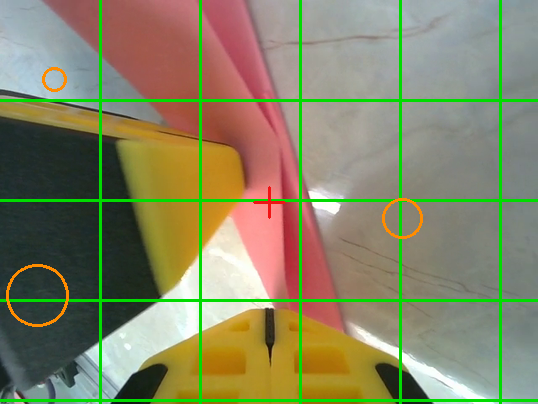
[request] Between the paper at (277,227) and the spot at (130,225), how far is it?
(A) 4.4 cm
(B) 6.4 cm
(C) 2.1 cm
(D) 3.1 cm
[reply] (A)
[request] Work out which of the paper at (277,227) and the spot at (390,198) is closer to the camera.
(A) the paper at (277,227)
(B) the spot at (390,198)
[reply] (B)
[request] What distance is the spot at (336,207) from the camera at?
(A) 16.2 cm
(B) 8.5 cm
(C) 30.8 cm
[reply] (B)
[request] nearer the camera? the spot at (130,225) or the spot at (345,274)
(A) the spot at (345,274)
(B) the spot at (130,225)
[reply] (B)
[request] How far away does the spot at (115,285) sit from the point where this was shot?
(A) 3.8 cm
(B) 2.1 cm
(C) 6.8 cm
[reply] (C)
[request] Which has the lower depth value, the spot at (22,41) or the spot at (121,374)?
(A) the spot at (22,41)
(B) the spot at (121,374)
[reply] (A)
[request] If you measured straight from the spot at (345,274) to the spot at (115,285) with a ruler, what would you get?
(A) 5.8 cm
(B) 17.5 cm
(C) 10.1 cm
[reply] (A)
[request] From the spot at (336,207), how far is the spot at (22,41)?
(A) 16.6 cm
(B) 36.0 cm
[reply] (A)
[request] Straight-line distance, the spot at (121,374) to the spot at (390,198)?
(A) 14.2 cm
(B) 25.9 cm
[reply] (B)
